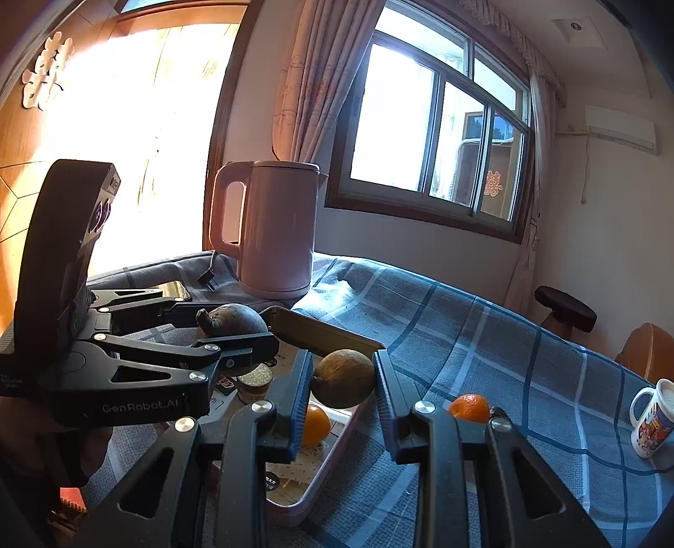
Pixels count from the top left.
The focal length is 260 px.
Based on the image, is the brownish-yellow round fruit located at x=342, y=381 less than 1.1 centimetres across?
no
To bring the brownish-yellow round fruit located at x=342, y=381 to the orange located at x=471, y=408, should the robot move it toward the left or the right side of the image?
right
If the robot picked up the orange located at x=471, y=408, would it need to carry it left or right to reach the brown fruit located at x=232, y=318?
left
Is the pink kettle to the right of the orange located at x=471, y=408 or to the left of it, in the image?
left
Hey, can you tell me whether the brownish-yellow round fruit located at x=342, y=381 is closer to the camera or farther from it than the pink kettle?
closer
